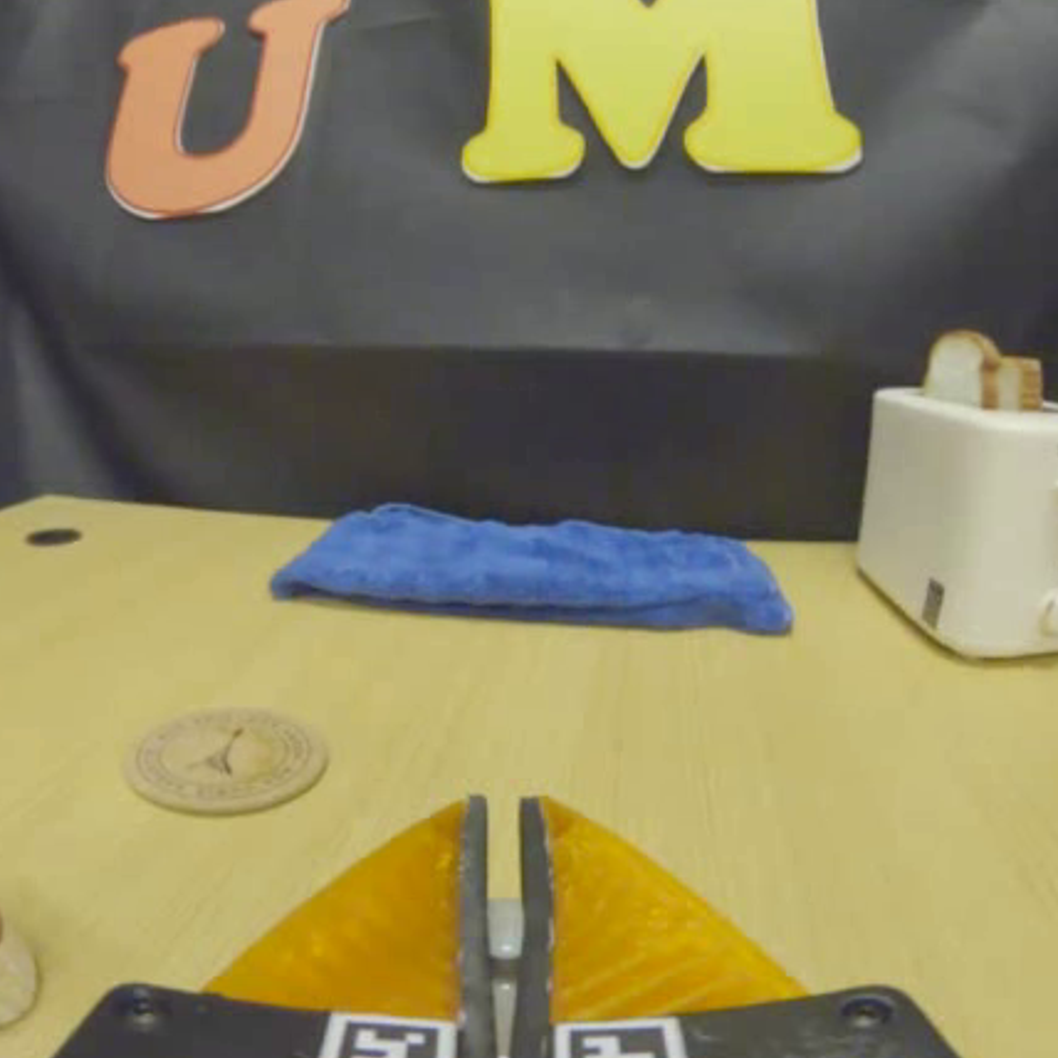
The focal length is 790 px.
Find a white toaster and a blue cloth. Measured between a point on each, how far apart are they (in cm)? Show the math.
White toaster: pixel (997, 488), depth ≈ 39.5 cm
Blue cloth: pixel (404, 557), depth ≈ 57.6 cm
Difference in the image plane ≈ 36.6 cm
Depth difference = 57.6 − 39.5 = 18.1 cm
Total distance = √(difference in the image plane² + depth difference²) = √(36.6² + 18.1²) = 40.8 cm
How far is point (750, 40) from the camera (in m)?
0.583
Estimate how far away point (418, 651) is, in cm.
46.1
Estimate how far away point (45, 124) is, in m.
0.799
